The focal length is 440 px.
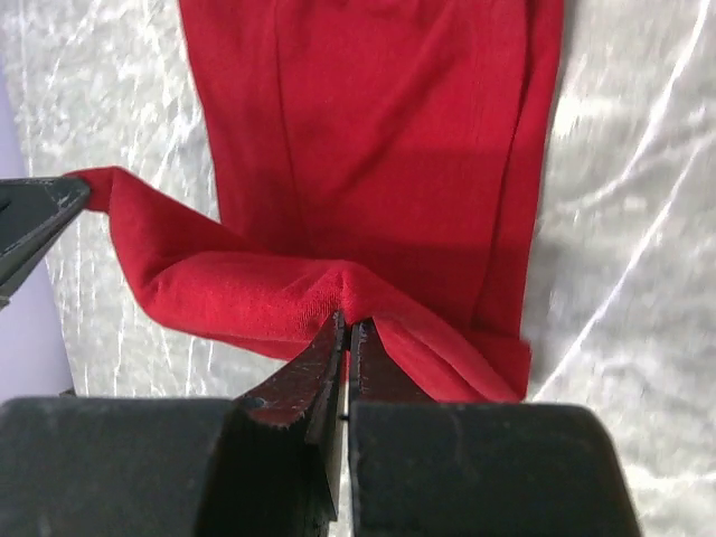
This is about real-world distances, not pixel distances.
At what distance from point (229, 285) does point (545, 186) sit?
0.158 meters

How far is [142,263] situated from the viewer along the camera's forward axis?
0.206 meters

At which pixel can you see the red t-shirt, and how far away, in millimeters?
[369, 213], 274 millimeters

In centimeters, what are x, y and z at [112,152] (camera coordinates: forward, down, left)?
(44.5, -11.6, 26.0)

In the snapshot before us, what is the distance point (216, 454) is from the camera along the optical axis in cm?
3.2

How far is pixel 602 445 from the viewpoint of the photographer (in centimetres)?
3.2

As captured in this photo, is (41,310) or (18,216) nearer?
(18,216)

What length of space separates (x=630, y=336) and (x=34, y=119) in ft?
2.146

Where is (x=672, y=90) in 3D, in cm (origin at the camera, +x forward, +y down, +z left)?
(18.1, -7.3, -12.7)

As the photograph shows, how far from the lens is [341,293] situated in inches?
5.87

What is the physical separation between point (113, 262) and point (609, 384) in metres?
0.503

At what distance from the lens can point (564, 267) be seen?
0.223 metres

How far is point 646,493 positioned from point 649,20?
22.8 centimetres

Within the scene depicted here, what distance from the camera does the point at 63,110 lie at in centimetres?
48.1

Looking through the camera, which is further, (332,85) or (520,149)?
(332,85)

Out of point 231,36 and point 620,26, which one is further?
point 231,36

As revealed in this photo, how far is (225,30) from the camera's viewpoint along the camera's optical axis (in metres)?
0.301

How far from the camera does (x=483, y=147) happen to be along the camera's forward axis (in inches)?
8.82
